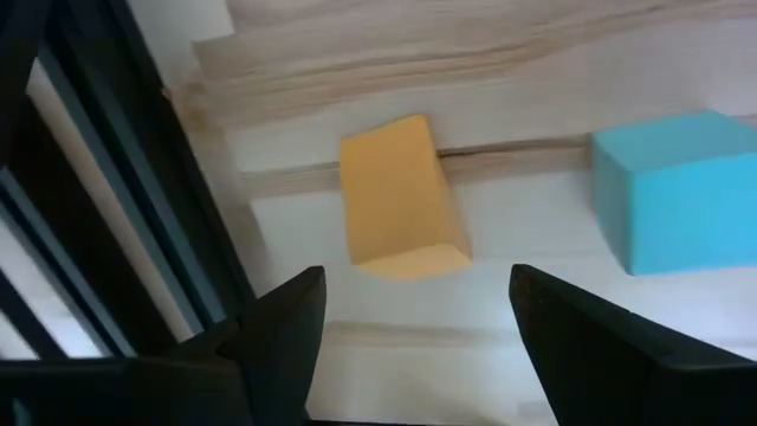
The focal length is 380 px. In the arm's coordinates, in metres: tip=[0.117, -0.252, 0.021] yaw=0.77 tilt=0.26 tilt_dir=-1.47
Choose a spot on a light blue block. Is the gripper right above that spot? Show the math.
Light blue block: pixel (679, 188)
Where the gripper would land: (419, 267)
Offset right in the image ≈ 0.058 m
Offset up in the image ≈ 0.034 m
Image right, in the arm's axes = (cos(yaw), sin(yaw)) = (cos(0.77), sin(0.77)) = (0.718, 0.696)
Image up, in the arm's axes = (-sin(yaw), cos(yaw)) = (-0.696, 0.718)
Move = offset right × image right + offset up × image up = 0.058 × (0.718, 0.696) + 0.034 × (-0.696, 0.718) = (0.018, 0.065) m
New position = tip + move = (0.117, -0.252) + (0.018, 0.065) = (0.135, -0.187) m
Distance to move = √(0.018² + 0.065²) = 0.067 m
Lined up (within 0.02 m)? 0.067 ≥ 0.02, so no
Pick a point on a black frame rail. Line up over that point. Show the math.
Black frame rail: pixel (151, 178)
Where the gripper would land: (419, 267)
Offset right in the image ≈ -0.095 m
Offset up in the image ≈ 0.016 m
Image right, in the arm's axes = (cos(yaw), sin(yaw)) = (cos(0.77), sin(0.77)) = (0.718, 0.696)
Image up, in the arm's axes = (-sin(yaw), cos(yaw)) = (-0.696, 0.718)
Move = offset right × image right + offset up × image up = -0.095 × (0.718, 0.696) + 0.016 × (-0.696, 0.718) = (-0.079, -0.055) m
New position = tip + move = (0.117, -0.252) + (-0.079, -0.055) = (0.038, -0.307) m
Distance to move = √((-0.079)² + (-0.055)²) = 0.096 m
Lined up already (within 0.02 m)? 0.096 ≥ 0.02, so no
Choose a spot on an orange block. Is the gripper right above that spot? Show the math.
Orange block: pixel (400, 194)
Where the gripper would land: (419, 267)
Offset right in the image ≈ -0.007 m
Offset up in the image ≈ 0.020 m
Image right, in the arm's axes = (cos(yaw), sin(yaw)) = (cos(0.77), sin(0.77)) = (0.718, 0.696)
Image up, in the arm's axes = (-sin(yaw), cos(yaw)) = (-0.696, 0.718)
Move = offset right × image right + offset up × image up = -0.007 × (0.718, 0.696) + 0.020 × (-0.696, 0.718) = (-0.019, 0.009) m
New position = tip + move = (0.117, -0.252) + (-0.019, 0.009) = (0.098, -0.243) m
Distance to move = √((-0.019)² + 0.009²) = 0.021 m
Lined up (within 0.02 m)? 0.021 ≥ 0.02, so no
